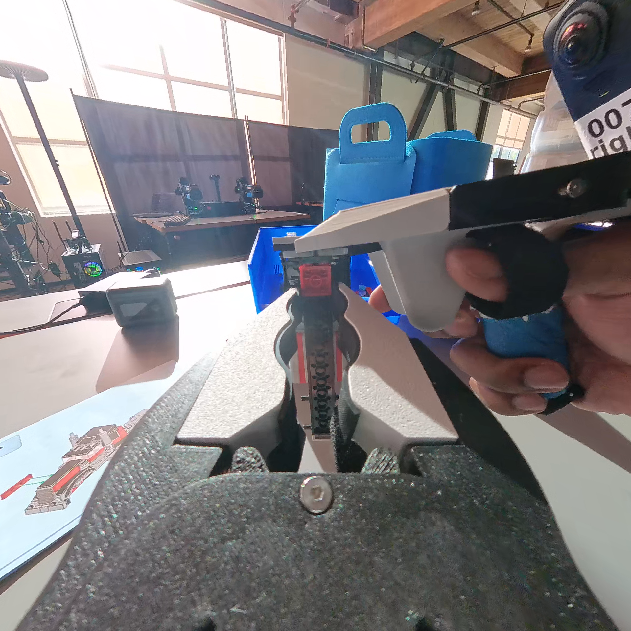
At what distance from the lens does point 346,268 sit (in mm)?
137

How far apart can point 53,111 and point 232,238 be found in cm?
220.4

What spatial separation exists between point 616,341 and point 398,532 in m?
0.128

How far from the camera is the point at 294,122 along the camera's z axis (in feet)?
13.124

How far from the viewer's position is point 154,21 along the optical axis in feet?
9.255

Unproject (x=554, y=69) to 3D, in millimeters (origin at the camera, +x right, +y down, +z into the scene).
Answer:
(121, -125, 135)

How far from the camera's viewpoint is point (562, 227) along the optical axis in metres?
0.110

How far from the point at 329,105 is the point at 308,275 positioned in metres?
5.279

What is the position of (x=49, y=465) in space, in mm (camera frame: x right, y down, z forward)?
(-196, 111, 196)

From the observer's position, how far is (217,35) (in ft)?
10.417

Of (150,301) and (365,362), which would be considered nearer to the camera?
(365,362)

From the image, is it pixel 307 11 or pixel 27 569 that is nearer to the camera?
pixel 27 569

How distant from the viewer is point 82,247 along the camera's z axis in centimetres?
231.5

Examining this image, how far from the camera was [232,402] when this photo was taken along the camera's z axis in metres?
0.072

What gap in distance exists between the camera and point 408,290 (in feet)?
0.385

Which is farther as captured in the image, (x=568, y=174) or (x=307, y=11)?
(x=307, y=11)

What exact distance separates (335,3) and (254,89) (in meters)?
1.558
